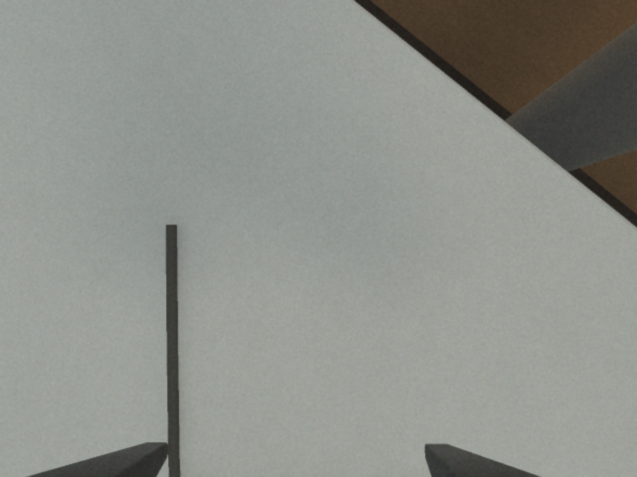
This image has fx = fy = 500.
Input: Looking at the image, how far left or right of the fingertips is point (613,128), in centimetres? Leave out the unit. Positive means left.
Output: -23.1
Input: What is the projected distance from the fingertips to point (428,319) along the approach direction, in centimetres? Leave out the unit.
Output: 7.4
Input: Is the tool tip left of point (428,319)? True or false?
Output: true
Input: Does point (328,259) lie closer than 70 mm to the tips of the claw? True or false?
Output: false
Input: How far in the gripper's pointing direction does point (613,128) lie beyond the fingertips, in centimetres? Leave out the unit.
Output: 24.1
